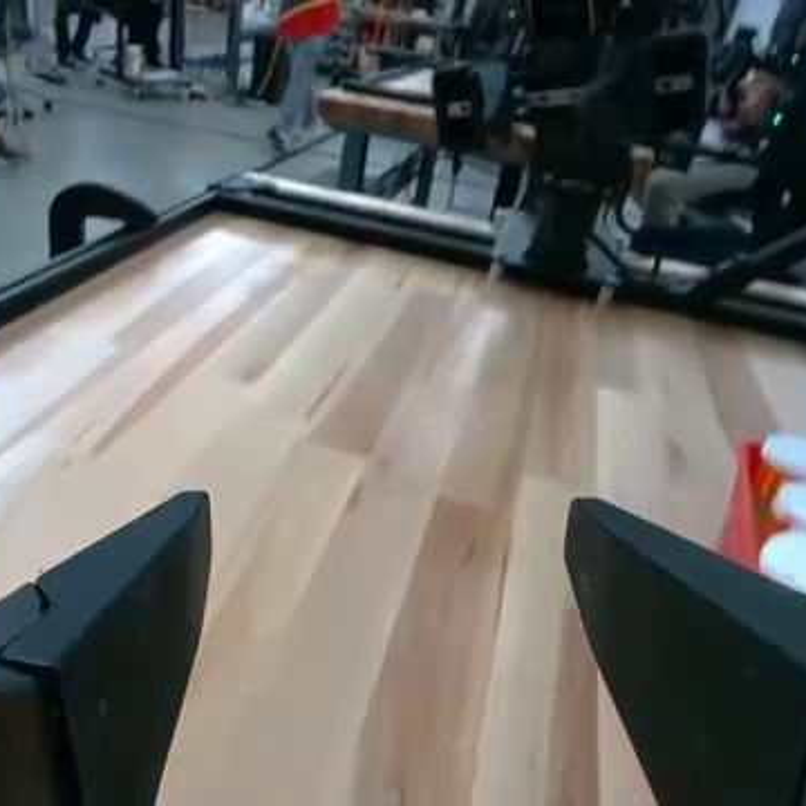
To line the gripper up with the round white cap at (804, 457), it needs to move 8.5 inches right.
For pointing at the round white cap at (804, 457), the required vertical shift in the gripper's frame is down.
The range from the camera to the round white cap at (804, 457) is 13.6 inches.
